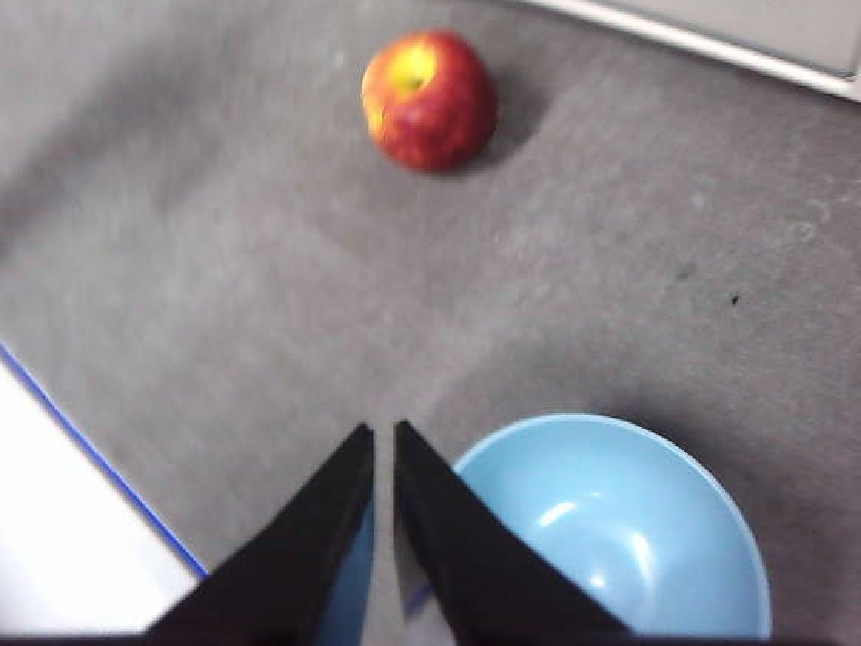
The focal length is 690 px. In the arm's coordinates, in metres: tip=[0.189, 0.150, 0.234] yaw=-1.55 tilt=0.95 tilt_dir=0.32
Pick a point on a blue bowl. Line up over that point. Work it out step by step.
Blue bowl: pixel (612, 503)
Going straight down, the gripper lands at: (566, 584)
Offset right in the image ≈ 0.025 m
Offset up in the image ≈ 0.030 m
Image right, in the arm's axes = (cos(yaw), sin(yaw)) = (cos(-1.55), sin(-1.55)) = (0.021, -1.000)
Image up, in the arm's axes = (-sin(yaw), cos(yaw)) = (1.000, 0.021)
Move = offset right × image right + offset up × image up = 0.025 × (0.021, -1.000) + 0.030 × (1.000, 0.021) = (0.031, -0.024) m
New position = tip + move = (0.189, 0.150) + (0.031, -0.024) = (0.220, 0.126) m
Length of the move = √(0.031² + (-0.024)²) = 0.039 m
Lined up to begin with (within 0.02 m)? 0.039 ≥ 0.02, so no
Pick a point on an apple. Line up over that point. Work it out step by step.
Apple: pixel (427, 90)
Going straight down, the gripper lands at: (566, 584)
Offset right in the image ≈ -0.030 m
Offset up in the image ≈ 0.225 m
Image right, in the arm's axes = (cos(yaw), sin(yaw)) = (cos(-1.55), sin(-1.55)) = (0.021, -1.000)
Image up, in the arm's axes = (-sin(yaw), cos(yaw)) = (1.000, 0.021)
Move = offset right × image right + offset up × image up = -0.030 × (0.021, -1.000) + 0.225 × (1.000, 0.021) = (0.224, 0.035) m
New position = tip + move = (0.189, 0.150) + (0.224, 0.035) = (0.413, 0.185) m
Length of the move = √(0.224² + 0.035²) = 0.227 m
Lined up to begin with (within 0.02 m)? 0.227 ≥ 0.02, so no
